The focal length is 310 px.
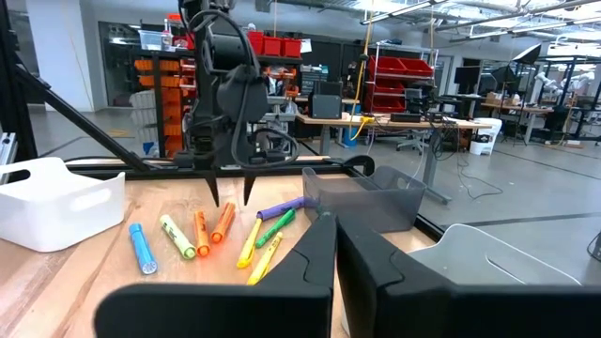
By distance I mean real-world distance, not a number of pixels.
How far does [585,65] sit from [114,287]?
6.87 meters

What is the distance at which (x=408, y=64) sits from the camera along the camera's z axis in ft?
14.93

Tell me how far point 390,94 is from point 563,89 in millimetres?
3095

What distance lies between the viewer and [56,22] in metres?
4.26

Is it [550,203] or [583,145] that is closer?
[550,203]

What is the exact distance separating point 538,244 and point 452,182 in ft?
4.52

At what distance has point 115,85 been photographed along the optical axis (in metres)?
4.71

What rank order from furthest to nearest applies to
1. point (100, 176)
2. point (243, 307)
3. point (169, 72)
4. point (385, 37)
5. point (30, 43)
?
point (385, 37)
point (30, 43)
point (169, 72)
point (100, 176)
point (243, 307)

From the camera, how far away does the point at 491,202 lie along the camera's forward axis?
3103 millimetres

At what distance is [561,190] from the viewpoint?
3.60 metres

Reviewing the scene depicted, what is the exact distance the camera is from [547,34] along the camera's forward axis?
207.59 inches

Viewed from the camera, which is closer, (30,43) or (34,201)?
(34,201)

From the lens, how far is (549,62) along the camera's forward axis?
5041 mm

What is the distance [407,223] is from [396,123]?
7.640ft

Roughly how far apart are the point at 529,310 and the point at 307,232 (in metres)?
0.05

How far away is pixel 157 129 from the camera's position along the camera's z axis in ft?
8.32

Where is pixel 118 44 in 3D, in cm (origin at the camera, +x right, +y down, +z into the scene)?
(-277.1, -192.6, 461.3)

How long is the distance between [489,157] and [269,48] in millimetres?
4244

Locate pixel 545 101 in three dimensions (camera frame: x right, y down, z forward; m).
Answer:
(4.106, -1.160, 5.074)

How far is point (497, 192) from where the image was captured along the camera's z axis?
133.10 inches

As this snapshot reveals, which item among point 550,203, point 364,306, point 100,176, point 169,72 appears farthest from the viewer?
point 550,203

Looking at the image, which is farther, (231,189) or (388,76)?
(388,76)

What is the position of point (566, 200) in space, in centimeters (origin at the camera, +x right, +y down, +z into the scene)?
(288.5, 32.0, 327.6)
